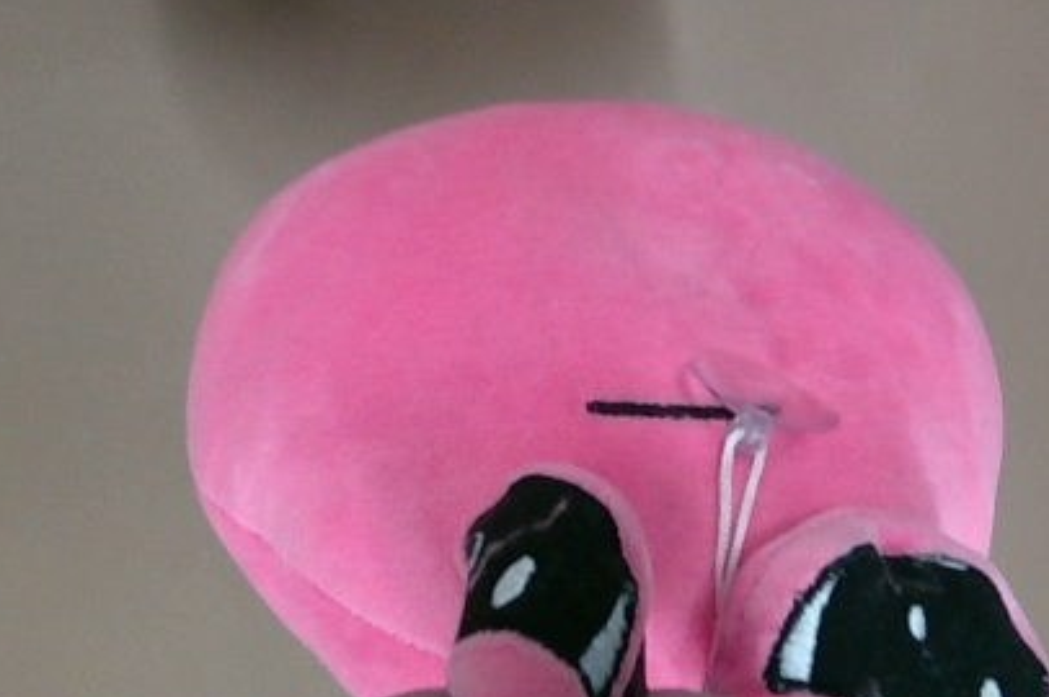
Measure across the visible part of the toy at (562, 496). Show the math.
True span ≈ 14.3 cm
Edge pixels: (216, 528), (998, 458)
Apparent span = √((998 - 216)² + (528 - 458)²) = 785 px
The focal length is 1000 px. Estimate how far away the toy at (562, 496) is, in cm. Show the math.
Distance from the camera = focal length · true span / apparent span = 1000 · 14.3 / 785 = 18.2 cm
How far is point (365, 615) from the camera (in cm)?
16.3
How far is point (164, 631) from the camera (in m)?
0.52
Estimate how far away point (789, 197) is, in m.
0.20
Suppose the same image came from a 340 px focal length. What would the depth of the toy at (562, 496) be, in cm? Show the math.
Distance from the camera = focal length · true span / apparent span = 340 · 14.3 / 785 = 6.2 cm
